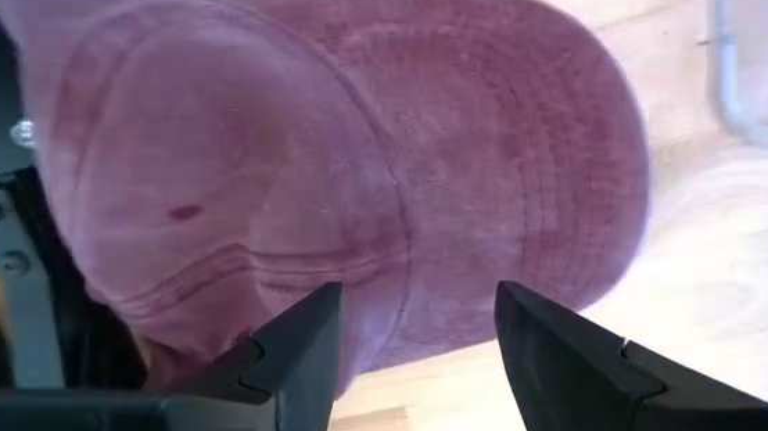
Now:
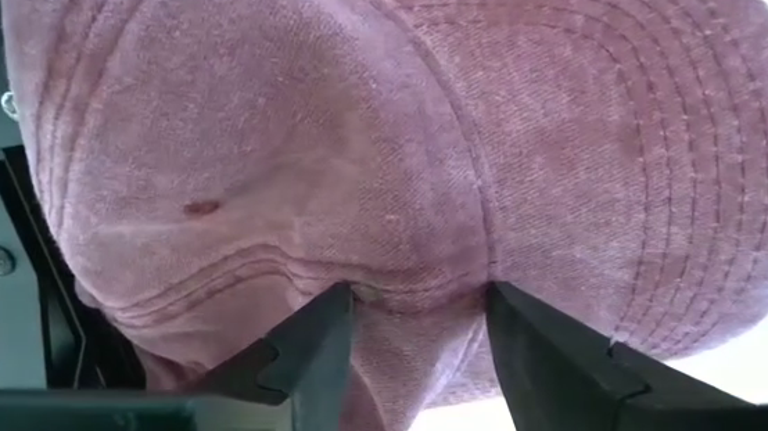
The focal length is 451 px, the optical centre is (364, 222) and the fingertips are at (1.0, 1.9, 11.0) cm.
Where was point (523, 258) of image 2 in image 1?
[436, 241]
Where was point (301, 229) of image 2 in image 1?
[257, 226]
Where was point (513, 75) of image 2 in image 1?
[417, 99]
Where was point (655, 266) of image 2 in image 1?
[535, 241]
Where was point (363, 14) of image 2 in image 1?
[299, 59]
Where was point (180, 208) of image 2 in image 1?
[167, 214]
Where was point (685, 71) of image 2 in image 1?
[543, 92]
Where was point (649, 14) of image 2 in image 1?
[516, 51]
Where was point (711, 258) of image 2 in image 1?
[576, 232]
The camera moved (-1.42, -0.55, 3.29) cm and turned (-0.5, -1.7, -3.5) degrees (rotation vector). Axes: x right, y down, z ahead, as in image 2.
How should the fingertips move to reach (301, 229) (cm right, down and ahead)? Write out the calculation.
In image 1: (257, 226)
Lens distortion: small
With the camera's turn undone = (257, 226) rotated by (0.5, 1.7, 3.5) degrees = (271, 216)
Shift in x = 271 - 301 = -30 px
Pixels from centre = 271 - 364 = -93 px
Depth = (focal length × move right - pixels from centre × move ahead) / shift = (451 × (-1.42) - (-93) × 3.29) / (-30) = (-640.42 - (-305.97)) / (-30) = -334.45 / (-30) = 11.1 cm
Right of the camera = (x - centre x) × depth / focal length = (301 - 364) × 11.1 / 451 = -1.6 cm
Down from the camera = (y - centre y) × depth / focal length = (229 - 222) × 11.1 / 451 = 0.2 cm
From the fingertips = (right, down, depth) - fingertips = (-1.6, 0.2, 11.1) - (1.0, 1.9, 11.0) = (-2.6, -1.7, 0.1) cm
Between the fingers? maybe
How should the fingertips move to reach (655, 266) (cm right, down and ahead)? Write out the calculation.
In image 1: (535, 241)
Lens distortion: small
With the camera's turn undone = (535, 241) rotated by (0.5, 1.7, 3.5) degrees = (549, 248)
Shift in x = 549 - 655 = -106 px
Pixels from centre = 549 - 364 = 185 px
Depth = (focal length × move right - pixels from centre × move ahead) / shift = (451 × (-1.42) - 185 × 3.29) / (-106) = (-640.42 - 608.65) / (-106) = -1249.07 / (-106) = 11.8 cm
Right of the camera = (x - centre x) × depth / focal length = (655 - 364) × 11.8 / 451 = 7.6 cm
Down from the camera = (y - centre y) × depth / focal length = (266 - 222) × 11.8 / 451 = 1.2 cm
From the fingertips = (right, down, depth) - fingertips = (7.6, 1.2, 11.8) - (1.0, 1.9, 11.0) = (6.6, -0.7, 0.8) cm
Between the fingers? no
